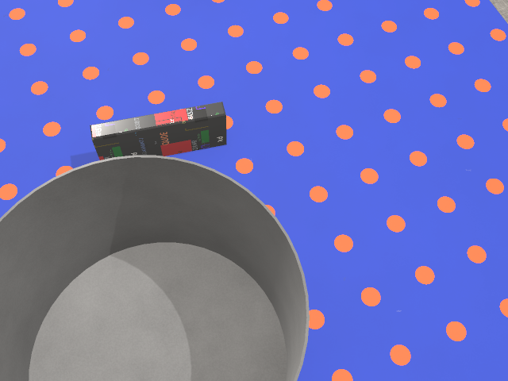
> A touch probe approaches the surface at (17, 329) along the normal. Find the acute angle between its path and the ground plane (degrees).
~0 degrees
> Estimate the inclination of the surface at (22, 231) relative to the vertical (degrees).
~0 degrees
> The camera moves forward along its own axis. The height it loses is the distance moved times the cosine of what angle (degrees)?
~28 degrees
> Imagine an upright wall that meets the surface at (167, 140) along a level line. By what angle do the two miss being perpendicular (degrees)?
~90 degrees
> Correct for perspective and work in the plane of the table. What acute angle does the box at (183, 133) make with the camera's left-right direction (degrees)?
~13 degrees
